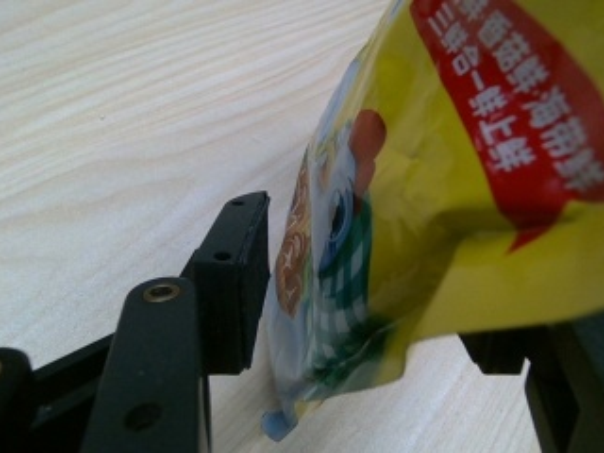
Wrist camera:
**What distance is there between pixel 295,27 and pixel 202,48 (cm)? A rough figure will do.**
Going straight from pixel 295,27 to pixel 202,48 covers 7cm.

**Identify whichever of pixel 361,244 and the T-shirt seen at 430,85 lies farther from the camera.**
I can't tell, because I don't see any T-shirt.

